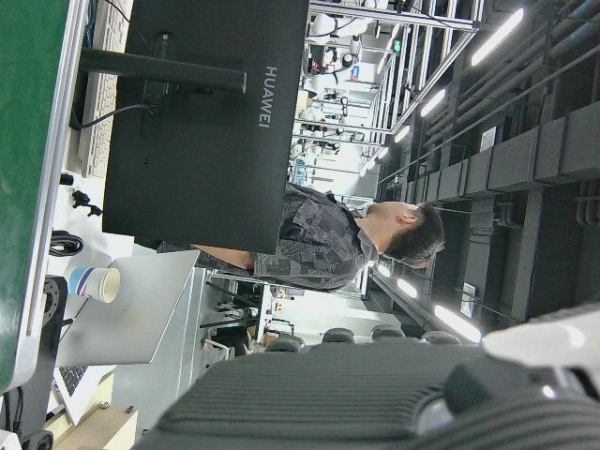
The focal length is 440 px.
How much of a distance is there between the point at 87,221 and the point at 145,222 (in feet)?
0.515

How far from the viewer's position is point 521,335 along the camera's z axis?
3.30 inches

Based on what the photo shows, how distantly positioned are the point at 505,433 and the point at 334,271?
1.036 m

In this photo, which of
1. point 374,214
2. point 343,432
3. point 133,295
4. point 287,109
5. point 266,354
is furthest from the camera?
point 374,214

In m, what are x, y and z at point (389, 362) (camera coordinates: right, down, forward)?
(0.019, 0.029, 0.094)

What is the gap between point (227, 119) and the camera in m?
0.754

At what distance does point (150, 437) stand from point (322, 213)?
1045 millimetres

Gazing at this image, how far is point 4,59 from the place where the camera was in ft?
0.869

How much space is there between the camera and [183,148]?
762mm

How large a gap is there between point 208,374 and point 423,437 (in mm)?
47

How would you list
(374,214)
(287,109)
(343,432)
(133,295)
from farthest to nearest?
(374,214) → (133,295) → (287,109) → (343,432)

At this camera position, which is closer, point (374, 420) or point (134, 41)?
point (374, 420)

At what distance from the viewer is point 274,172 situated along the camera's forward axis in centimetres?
75.6

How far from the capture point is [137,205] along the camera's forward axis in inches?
30.61

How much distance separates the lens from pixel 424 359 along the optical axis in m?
0.096

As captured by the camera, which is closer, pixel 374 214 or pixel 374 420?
pixel 374 420

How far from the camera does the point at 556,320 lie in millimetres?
88

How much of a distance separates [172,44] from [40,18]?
1.683 ft

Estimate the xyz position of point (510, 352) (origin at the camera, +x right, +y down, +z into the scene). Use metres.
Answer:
(0.039, 0.023, 0.080)

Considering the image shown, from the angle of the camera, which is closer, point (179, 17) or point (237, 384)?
point (237, 384)

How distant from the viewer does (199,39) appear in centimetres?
75.6

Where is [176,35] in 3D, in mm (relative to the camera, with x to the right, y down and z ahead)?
(-218, -338, 759)

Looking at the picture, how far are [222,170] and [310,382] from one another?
0.698m
